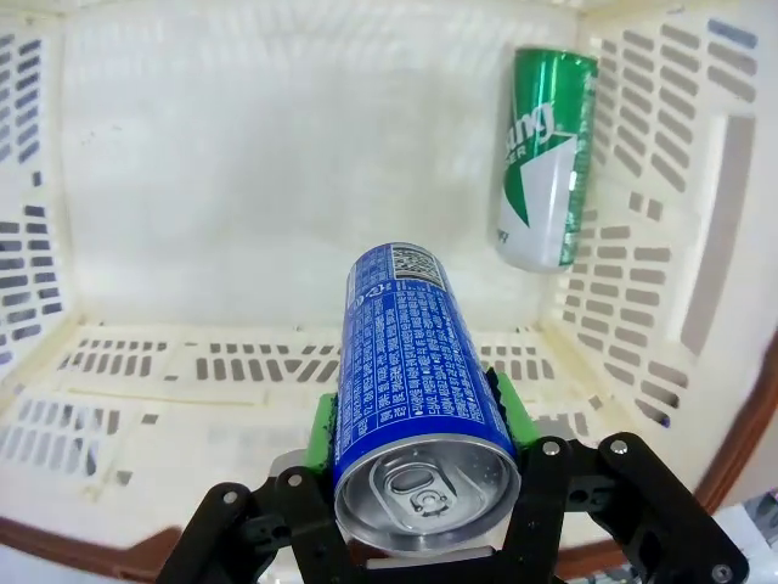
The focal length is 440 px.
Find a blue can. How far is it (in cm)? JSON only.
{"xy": [413, 388], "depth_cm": 11.4}
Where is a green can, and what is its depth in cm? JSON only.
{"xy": [546, 153], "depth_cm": 22.7}
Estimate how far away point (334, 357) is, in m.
0.276
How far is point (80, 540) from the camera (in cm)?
12.5
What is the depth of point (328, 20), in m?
0.229
